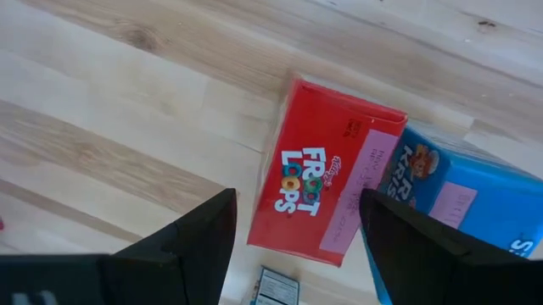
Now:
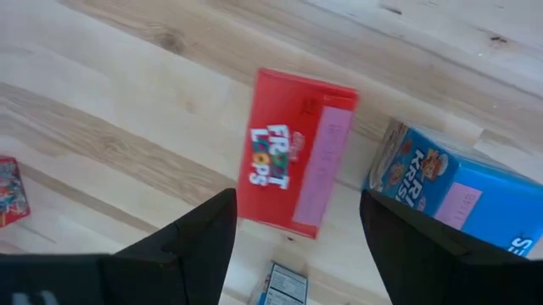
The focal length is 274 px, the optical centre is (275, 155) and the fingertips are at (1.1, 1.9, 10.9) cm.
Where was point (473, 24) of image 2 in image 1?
[459, 8]
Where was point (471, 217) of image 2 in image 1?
[466, 219]
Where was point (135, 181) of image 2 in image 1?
[113, 189]
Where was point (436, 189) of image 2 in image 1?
[427, 189]
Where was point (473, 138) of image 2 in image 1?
[463, 129]
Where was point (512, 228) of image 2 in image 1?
[510, 230]
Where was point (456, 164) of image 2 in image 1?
[447, 162]
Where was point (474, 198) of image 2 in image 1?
[469, 199]
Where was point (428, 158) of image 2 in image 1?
[418, 155]
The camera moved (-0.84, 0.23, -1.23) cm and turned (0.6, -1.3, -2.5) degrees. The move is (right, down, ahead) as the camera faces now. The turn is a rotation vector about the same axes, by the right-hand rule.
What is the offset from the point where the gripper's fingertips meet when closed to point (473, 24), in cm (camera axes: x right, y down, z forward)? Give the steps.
In image 1: (459, 8)
Lens distortion: small
Without the rotation = (459, 8) rotated by (-0.6, 1.3, 2.5) degrees = (473, 18)
Disparity in y = 18 - 24 = -6 px, too small to triangulate
Depth ≈ 19.3 cm
Right of the camera ≈ 14.2 cm
Down from the camera ≈ -9.4 cm
From the fingertips = (right, down, depth) - fingertips = (14.2, -9.4, 19.3) - (1.1, 1.9, 10.9) = (13.1, -11.3, 8.4) cm
Between the fingers? no
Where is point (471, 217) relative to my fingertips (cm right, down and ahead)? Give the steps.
In image 1: (466, 219)
Lens distortion: small
Without the rotation = (466, 219) rotated by (-0.6, 1.3, 2.5) degrees = (473, 232)
Disparity in y = 232 - 217 = 15 px
Pixels from centre = 232 - 155 = 77 px
Depth = (focal length · move down - pixels from centre · move ahead) / disparity = (274 · 0.23 - 77 · (-1.23)) / 15 = (63.02 - (-94.71)) / 15 = 157.73 / 15 = 10.5 cm
Right of the camera = (x - centre x) · depth / focal length = (471 - 275) · 10.5 / 274 = 7.5 cm
Down from the camera = (y - centre y) · depth / focal length = (217 - 155) · 10.5 / 274 = 2.4 cm
From the fingertips = (right, down, depth) - fingertips = (7.5, 2.4, 10.5) - (1.1, 1.9, 10.9) = (6.4, 0.5, -0.4) cm
Between the fingers? no
